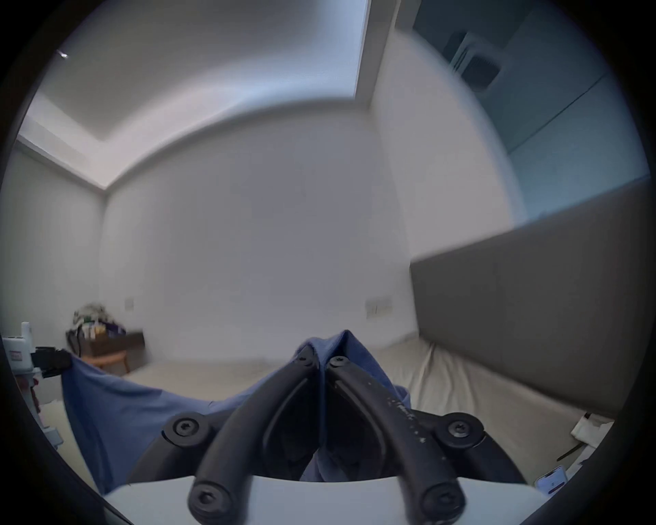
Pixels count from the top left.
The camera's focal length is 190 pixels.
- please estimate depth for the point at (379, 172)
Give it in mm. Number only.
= 1319
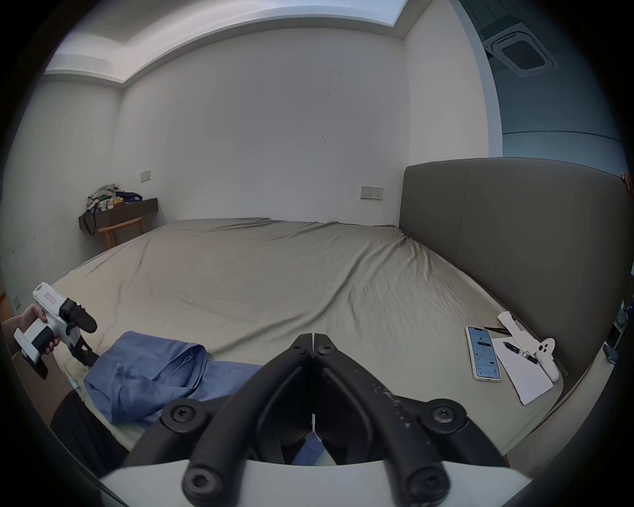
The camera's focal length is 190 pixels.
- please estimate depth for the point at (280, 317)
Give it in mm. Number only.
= 415
